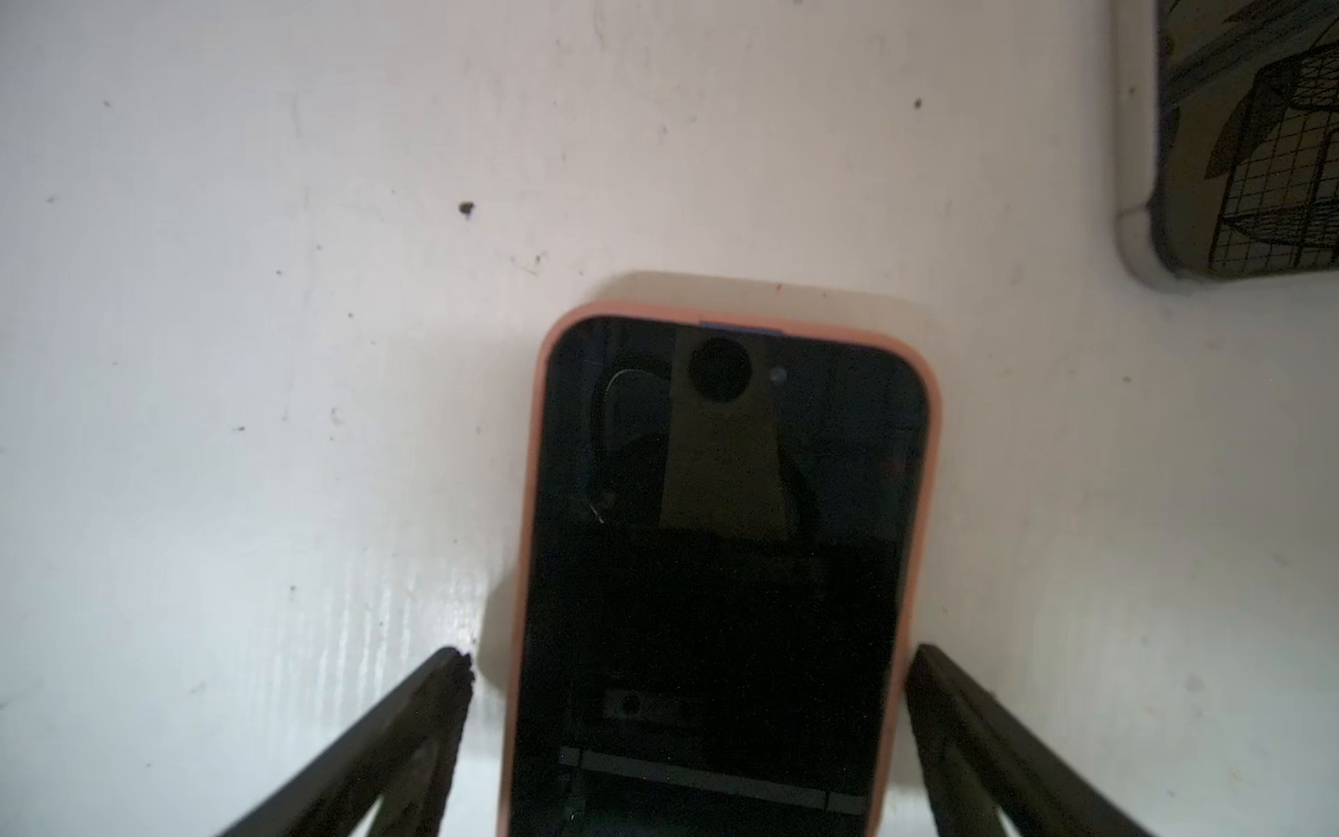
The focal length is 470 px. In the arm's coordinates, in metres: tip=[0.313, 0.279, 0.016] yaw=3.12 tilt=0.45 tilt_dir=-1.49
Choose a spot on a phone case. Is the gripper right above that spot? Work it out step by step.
Phone case: pixel (886, 751)
Going straight down, the gripper lands at: (681, 675)
Offset right in the image: about 0.041 m
Offset up in the image: about -0.013 m
Image right, in the arm's axes = (cos(yaw), sin(yaw)) = (cos(3.12), sin(3.12)) = (-1.000, 0.022)
Image up, in the arm's axes = (-sin(yaw), cos(yaw)) = (-0.022, -1.000)
Move = offset right * image right + offset up * image up = 0.041 * (-1.000, 0.022) + (-0.013) * (-0.022, -1.000) = (-0.041, 0.014) m
Goal = tip + move = (0.313, 0.279) + (-0.041, 0.014) = (0.272, 0.293) m
Length of the move = sqrt((-0.041)^2 + 0.014^2) = 0.043 m
Lined up (within 0.02 m)? 0.043 >= 0.02, so no
